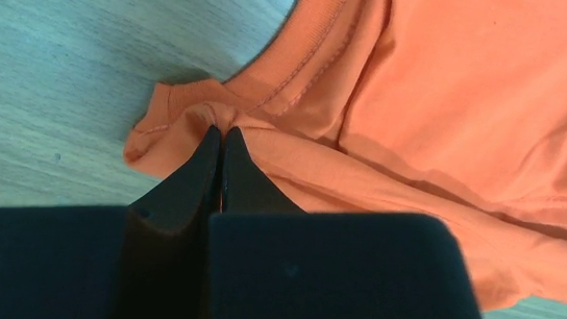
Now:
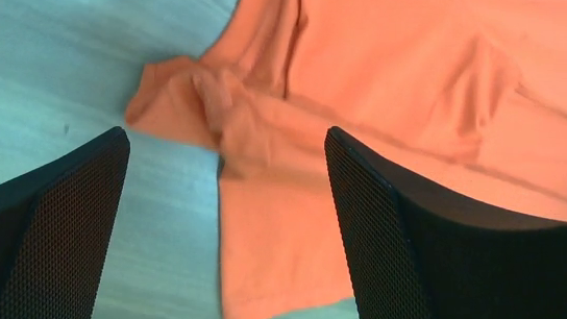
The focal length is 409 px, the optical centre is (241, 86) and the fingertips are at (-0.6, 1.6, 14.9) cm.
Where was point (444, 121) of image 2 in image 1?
[541, 171]
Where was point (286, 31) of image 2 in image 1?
[358, 55]
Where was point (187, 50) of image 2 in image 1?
[215, 67]
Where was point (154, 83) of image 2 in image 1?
[166, 113]
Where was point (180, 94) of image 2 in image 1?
[196, 134]
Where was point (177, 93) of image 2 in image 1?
[192, 132]
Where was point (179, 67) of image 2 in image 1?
[200, 93]
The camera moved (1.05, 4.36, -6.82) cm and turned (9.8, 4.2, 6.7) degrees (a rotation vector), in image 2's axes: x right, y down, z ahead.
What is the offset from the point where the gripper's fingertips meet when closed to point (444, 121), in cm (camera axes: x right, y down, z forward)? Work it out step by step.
Same point in image 1: (541, 171)
Lens distortion: small
Without the rotation = (541, 171) rotated by (-9.8, -4.2, -6.7) degrees = (520, 206)
Parallax in y = 206 - 121 = 85 px
Pixels from centre = 206 - 86 = 120 px
Depth = (focal length * move down - pixels from centre * move ahead) / parallax = (409 * 4.36 - 120 * (-6.82)) / 85 = (1783.24 - (-818.4)) / 85 = 2601.64 / 85 = 30.6 cm
Right of the camera = (x - centre x) * depth / focal length = (444 - 241) * 30.6 / 409 = 15.2 cm
Down from the camera = (y - centre y) * depth / focal length = (121 - 86) * 30.6 / 409 = 2.6 cm
Offset = (right, down, depth) - fingertips = (15.2, 2.6, 30.6) - (-0.6, 1.6, 14.9) = (15.8, 1.0, 15.7) cm
Between the fingers? no
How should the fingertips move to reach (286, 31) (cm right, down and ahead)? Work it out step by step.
Same point in image 1: (358, 55)
Lens distortion: small
Without the rotation = (358, 55) rotated by (-9.8, -4.2, -6.7) degrees = (326, 113)
Parallax in y = 113 - 31 = 82 px
Pixels from centre = 113 - 86 = 27 px
Depth = (focal length * move down - pixels from centre * move ahead) / parallax = (409 * 4.36 - 27 * (-6.82)) / 82 = (1783.24 - (-184.14)) / 82 = 1967.38 / 82 = 24.0 cm
Right of the camera = (x - centre x) * depth / focal length = (286 - 241) * 24.0 / 409 = 2.6 cm
Down from the camera = (y - centre y) * depth / focal length = (31 - 86) * 24.0 / 409 = -3.2 cm
Offset = (right, down, depth) - fingertips = (2.6, -3.2, 24.0) - (-0.6, 1.6, 14.9) = (3.2, -4.8, 9.1) cm
Between the fingers? no
